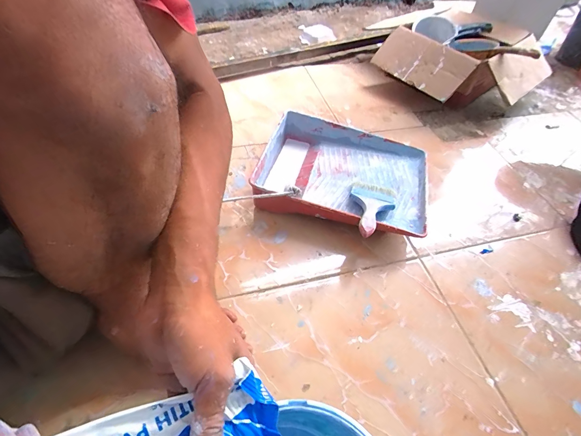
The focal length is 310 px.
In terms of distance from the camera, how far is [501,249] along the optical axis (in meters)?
0.649

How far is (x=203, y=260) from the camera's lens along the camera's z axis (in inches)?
10.40

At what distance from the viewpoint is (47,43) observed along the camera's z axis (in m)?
0.128

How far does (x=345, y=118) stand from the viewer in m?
0.907

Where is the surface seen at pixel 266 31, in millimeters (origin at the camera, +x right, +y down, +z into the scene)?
(-105, -803, 1325)

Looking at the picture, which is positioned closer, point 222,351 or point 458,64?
point 222,351

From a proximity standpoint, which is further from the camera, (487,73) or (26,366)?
(487,73)

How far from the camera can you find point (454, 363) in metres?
0.498

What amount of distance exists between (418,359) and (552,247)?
16.73 inches

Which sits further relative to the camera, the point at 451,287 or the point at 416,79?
the point at 416,79

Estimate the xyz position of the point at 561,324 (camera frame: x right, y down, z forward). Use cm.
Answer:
(48.3, 19.1, 54.9)

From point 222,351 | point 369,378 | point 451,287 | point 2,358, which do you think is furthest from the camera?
point 451,287

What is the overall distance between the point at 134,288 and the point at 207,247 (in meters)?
0.117

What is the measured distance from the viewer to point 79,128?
147mm

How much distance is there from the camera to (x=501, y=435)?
0.440 m

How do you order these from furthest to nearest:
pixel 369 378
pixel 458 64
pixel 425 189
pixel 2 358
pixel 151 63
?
pixel 458 64, pixel 425 189, pixel 369 378, pixel 2 358, pixel 151 63

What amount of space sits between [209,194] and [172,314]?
4.51 inches

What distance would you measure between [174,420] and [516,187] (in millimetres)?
881

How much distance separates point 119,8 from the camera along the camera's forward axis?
14.7cm

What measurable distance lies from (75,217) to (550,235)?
86.3cm

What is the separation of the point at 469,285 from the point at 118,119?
0.633 metres

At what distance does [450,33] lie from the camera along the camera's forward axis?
3.380ft

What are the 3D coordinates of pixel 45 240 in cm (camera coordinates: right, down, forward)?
(-15.8, 1.5, 19.7)
